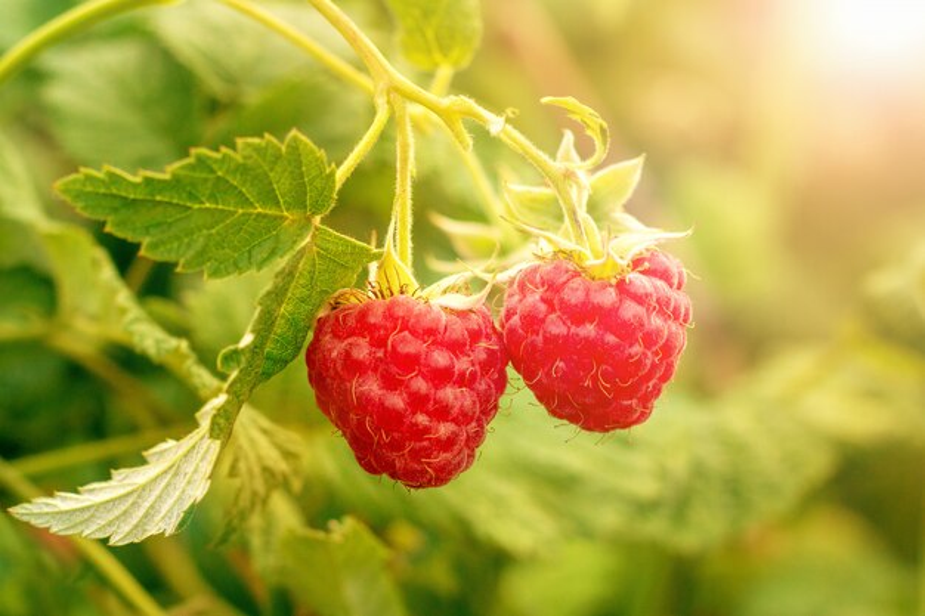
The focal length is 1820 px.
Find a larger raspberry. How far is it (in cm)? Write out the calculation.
Location: (408, 384)
Edges: (316, 325), (483, 432)
Span in the image = √((483 - 316)² + (432 - 325)²) = 198 px
True span ≈ 2.0 cm
Depth = focal length × true span / span in the image = 1820 × 2.0 / 198 = 18.4 cm
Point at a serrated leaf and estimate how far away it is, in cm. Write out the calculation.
Location: (213, 203)
Edges: (77, 209), (331, 194)
Span in the image = √((331 - 77)² + (209 - 194)²) = 254 px
True span ≈ 2.5 cm
Depth = focal length × true span / span in the image = 1820 × 2.5 / 254 = 17.9 cm
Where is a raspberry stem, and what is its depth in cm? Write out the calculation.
Location: (402, 179)
Edges: (399, 96), (408, 268)
Span in the image = √((408 - 399)² + (268 - 96)²) = 172 px
True span ≈ 1.8 cm
Depth = focal length × true span / span in the image = 1820 × 1.8 / 172 = 19.0 cm
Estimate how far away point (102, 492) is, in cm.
18.0
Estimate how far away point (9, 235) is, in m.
0.265
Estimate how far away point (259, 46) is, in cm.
27.8
